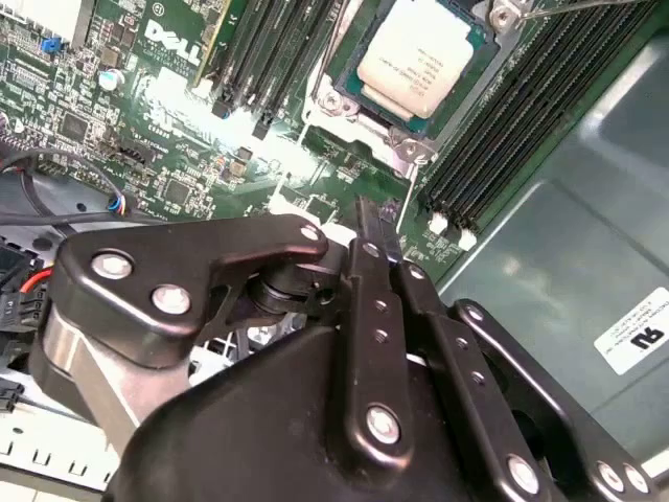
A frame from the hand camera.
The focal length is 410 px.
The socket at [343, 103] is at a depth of 19.9 centimeters.
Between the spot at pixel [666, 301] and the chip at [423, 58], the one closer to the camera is the spot at pixel [666, 301].
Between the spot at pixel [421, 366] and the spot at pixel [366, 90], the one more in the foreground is the spot at pixel [421, 366].
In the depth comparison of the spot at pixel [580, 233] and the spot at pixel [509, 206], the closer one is the spot at pixel [580, 233].
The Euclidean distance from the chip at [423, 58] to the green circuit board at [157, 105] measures 13.2 centimeters.
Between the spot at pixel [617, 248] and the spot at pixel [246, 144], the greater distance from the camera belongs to the spot at pixel [246, 144].
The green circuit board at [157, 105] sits 20.5 centimeters from the camera.
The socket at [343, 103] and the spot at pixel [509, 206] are 11.0 centimeters apart.
